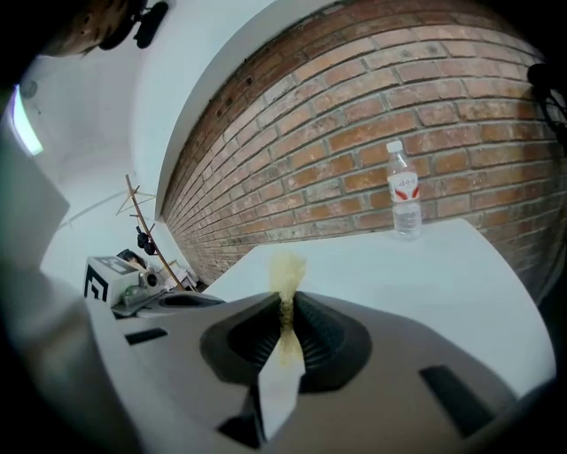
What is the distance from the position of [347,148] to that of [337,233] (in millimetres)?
259

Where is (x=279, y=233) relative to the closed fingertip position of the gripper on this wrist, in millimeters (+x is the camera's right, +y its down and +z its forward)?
(-32, -15, 447)

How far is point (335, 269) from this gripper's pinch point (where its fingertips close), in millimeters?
233

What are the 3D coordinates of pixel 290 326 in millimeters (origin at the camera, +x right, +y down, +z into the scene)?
(1, 88, 98)

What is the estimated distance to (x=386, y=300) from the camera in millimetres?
172

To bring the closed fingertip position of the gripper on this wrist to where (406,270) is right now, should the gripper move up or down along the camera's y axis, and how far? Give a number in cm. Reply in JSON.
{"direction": "down", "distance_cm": 3.5}

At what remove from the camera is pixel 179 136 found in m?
0.49

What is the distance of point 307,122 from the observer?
1.051 feet

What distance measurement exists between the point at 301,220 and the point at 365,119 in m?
0.36

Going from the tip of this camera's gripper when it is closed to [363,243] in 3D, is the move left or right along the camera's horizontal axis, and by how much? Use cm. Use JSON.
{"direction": "right", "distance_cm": 21.4}

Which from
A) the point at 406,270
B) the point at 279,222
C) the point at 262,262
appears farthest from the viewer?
the point at 279,222

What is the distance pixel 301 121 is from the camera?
1.064 feet

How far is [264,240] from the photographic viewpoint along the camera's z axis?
24.49 inches

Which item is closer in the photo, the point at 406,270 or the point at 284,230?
the point at 406,270

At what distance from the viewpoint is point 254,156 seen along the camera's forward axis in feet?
1.48

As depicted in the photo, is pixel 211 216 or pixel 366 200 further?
pixel 211 216

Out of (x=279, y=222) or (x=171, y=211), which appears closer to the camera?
(x=279, y=222)

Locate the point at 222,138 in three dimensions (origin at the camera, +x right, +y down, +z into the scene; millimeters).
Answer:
(-285, -370, 483)

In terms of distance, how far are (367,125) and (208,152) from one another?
26.79 inches

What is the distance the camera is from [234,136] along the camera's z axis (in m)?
0.45

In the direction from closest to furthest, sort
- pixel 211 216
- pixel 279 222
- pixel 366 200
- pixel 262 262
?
pixel 366 200 < pixel 262 262 < pixel 279 222 < pixel 211 216

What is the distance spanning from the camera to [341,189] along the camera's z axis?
14.19 inches

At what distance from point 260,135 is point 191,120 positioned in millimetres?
383

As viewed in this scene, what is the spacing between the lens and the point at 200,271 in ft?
5.41

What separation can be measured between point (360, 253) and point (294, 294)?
28.2 centimetres

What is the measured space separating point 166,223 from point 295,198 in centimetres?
247.1

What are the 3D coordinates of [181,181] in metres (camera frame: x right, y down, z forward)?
(-0.836, -0.335, 0.843)
